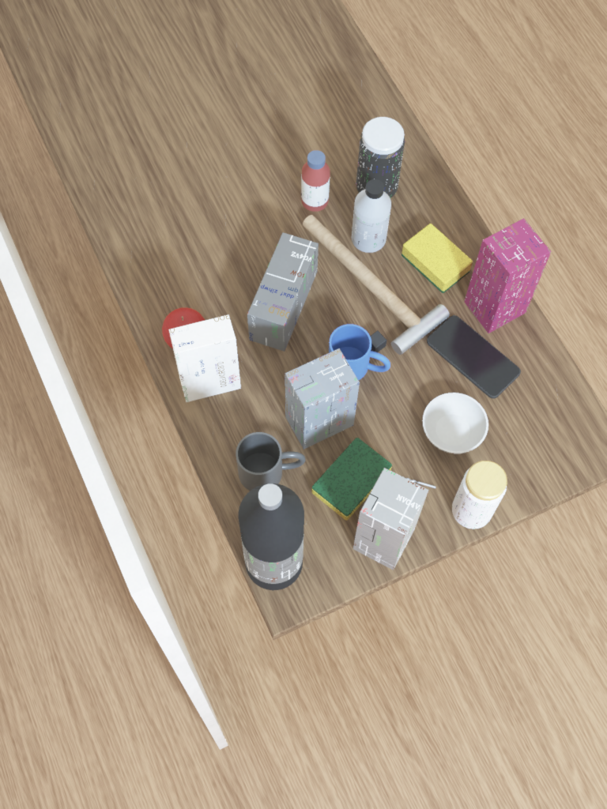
Please estimate how far the bottle at (x=371, y=217) lies from the mug at (x=356, y=348).
A: 0.12 metres
B: 0.07 metres
C: 0.38 metres
D: 0.22 metres
D
Depth of the mug at (x=356, y=348) from the viewer?
A: 1.75 metres
B: 3.28 metres
A
whats closer to the camera the point at (x=270, y=269) or the point at (x=187, y=476)
A: the point at (x=270, y=269)
B: the point at (x=187, y=476)
A
Now find how far the point at (x=495, y=227) is from the phone at (x=473, y=356).
A: 0.58 metres
B: 0.27 metres
C: 1.21 metres
D: 2.56 metres
C
